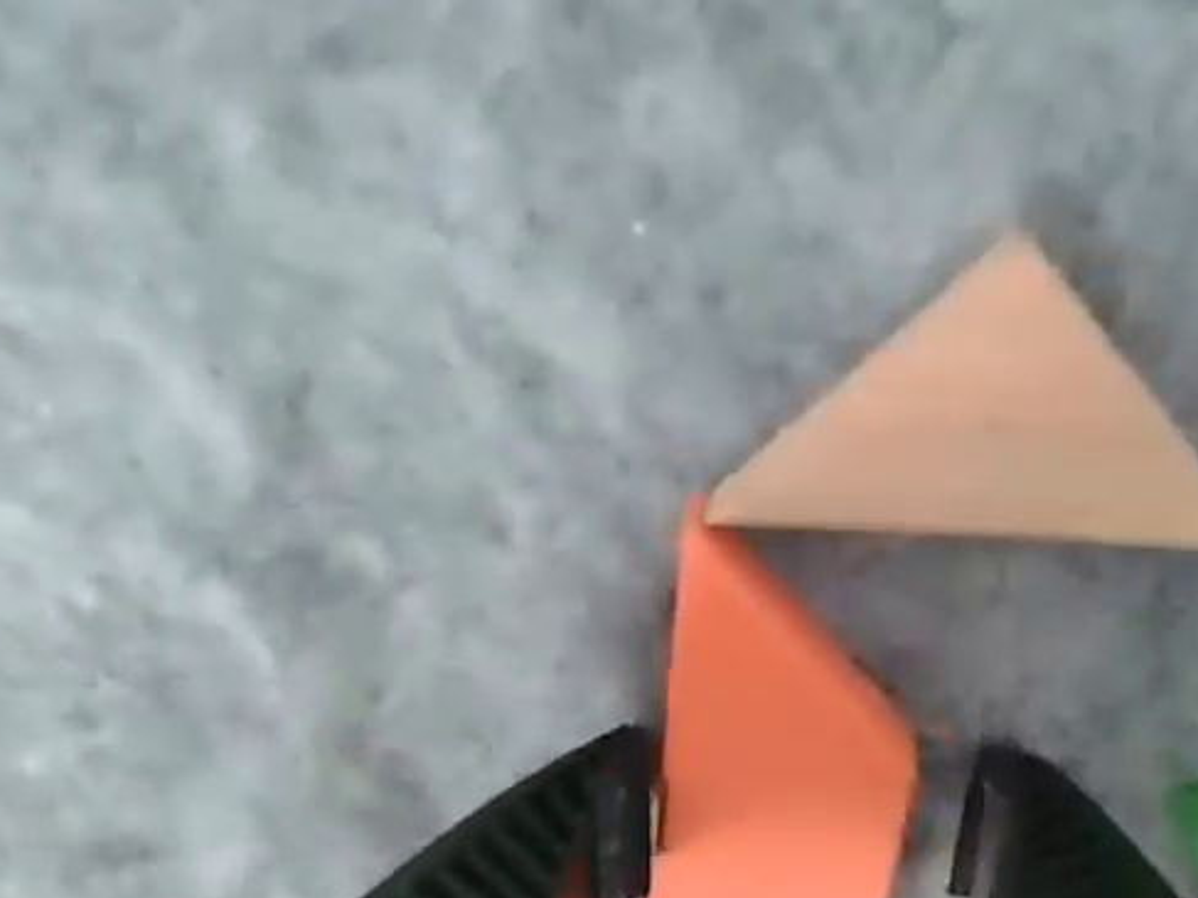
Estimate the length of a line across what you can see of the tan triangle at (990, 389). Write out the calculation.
Actual size: about 2.4 cm
Endpoints: (983, 538), (997, 243)
Size in pixels = sqrt((997 - 983)^2 + (538 - 243)^2) = 295 px
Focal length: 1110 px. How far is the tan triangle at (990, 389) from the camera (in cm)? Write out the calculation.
Distance from the camera = focal length * actual size / size in pixels = 1110 * 2.4 / 295 = 9.0 cm
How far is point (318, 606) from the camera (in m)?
0.106
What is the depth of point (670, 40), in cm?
8.0
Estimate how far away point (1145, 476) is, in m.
0.092
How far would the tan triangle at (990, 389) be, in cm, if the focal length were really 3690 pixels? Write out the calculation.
Distance from the camera = focal length * actual size / size in pixels = 3690 * 2.4 / 295 = 30.0 cm
